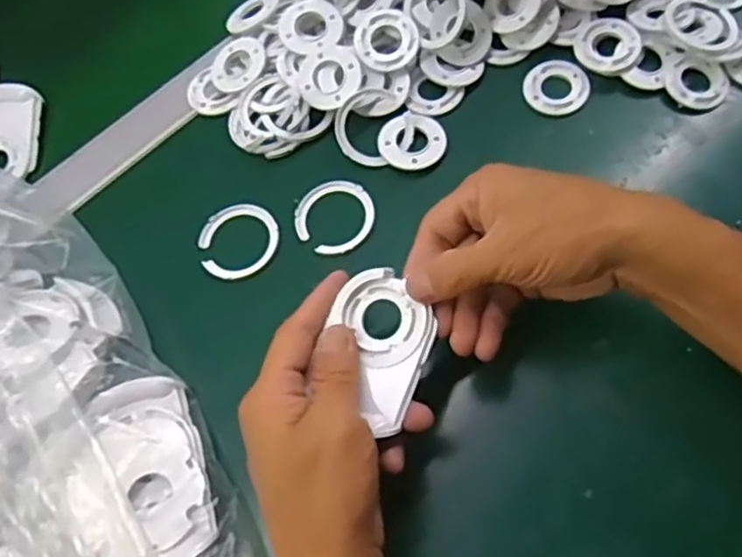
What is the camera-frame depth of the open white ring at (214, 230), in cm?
44.6
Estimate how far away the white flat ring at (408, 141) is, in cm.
46.0
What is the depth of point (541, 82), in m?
0.470
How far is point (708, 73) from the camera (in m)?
0.460
